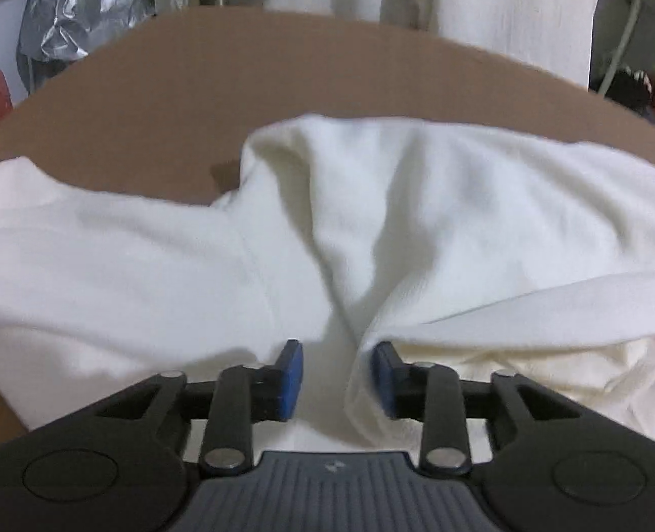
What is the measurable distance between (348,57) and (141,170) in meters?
0.32

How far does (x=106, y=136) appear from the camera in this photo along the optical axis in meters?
0.28

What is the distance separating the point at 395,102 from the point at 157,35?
1.307 ft

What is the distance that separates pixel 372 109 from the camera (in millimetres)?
350

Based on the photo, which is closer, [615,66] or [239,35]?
[239,35]

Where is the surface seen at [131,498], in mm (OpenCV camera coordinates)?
(-33, 39, 48)

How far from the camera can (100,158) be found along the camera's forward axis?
26.3 cm

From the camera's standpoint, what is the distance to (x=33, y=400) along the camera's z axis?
0.14 m

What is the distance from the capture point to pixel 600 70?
2.581 feet

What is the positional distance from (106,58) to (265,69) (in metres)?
0.25

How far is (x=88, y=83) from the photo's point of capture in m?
0.36

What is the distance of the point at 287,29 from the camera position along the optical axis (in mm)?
501

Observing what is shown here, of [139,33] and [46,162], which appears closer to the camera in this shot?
[46,162]

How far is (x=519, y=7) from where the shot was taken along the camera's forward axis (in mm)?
617

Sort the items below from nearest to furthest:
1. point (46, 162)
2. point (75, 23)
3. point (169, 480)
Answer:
point (169, 480)
point (46, 162)
point (75, 23)

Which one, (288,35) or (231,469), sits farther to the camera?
(288,35)

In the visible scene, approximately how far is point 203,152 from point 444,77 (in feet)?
1.15

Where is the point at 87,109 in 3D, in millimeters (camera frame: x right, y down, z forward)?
(-253, -167, 314)

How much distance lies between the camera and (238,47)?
43.4 cm

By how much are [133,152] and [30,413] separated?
0.21 metres

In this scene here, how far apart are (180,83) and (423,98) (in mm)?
269

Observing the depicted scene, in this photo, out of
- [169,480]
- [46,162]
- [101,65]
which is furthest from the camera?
[101,65]

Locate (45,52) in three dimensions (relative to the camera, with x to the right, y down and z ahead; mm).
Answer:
(-647, -498, 571)
